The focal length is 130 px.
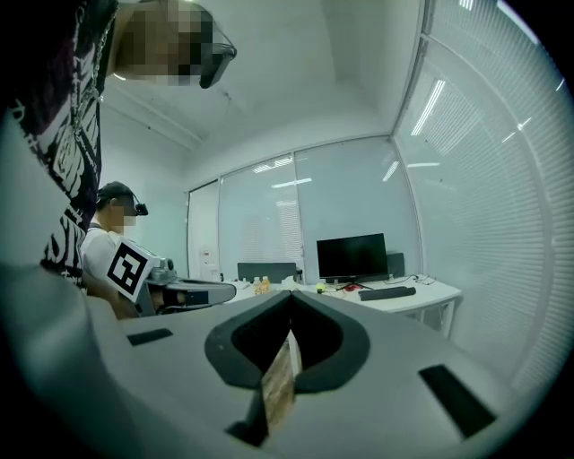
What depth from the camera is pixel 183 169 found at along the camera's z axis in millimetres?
2465

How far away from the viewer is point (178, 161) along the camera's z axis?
2.351 meters

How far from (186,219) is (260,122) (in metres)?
2.287

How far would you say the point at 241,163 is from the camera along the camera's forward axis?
195.2cm

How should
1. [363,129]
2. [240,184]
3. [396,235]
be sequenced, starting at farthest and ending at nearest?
[240,184] > [363,129] > [396,235]

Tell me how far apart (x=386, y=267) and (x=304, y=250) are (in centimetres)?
83.1

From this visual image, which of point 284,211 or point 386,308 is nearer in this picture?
point 386,308

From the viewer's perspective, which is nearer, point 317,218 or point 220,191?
point 317,218

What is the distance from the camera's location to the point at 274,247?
1.592 metres

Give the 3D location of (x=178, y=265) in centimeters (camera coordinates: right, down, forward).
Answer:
(-203.0, 73.1, 199.1)

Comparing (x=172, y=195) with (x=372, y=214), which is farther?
(x=172, y=195)

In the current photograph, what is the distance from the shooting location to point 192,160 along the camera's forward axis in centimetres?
251.8

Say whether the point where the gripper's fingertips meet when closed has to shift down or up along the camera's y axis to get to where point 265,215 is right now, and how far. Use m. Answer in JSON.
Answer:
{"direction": "up", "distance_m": 0.181}

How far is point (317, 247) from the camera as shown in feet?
4.212

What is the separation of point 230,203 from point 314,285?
63.73 inches

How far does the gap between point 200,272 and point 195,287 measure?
241.9cm

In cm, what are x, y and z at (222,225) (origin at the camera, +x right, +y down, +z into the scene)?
(-100.8, -0.3, 191.3)

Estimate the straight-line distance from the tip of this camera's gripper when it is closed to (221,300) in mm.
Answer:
143

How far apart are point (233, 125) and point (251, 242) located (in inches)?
93.17

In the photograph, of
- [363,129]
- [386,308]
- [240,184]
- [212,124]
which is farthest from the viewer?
[212,124]

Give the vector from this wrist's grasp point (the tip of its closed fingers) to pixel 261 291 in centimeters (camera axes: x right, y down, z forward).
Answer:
(-22.2, 48.4, 91.2)

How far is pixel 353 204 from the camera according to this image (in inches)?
53.94

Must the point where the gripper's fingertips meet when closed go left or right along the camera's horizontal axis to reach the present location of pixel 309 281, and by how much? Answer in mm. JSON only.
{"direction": "right", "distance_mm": 227}

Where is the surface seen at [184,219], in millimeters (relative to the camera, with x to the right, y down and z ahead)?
(-2075, -127, 2266)

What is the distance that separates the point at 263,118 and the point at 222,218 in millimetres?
1841

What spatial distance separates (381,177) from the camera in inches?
51.02

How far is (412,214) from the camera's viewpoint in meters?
1.143
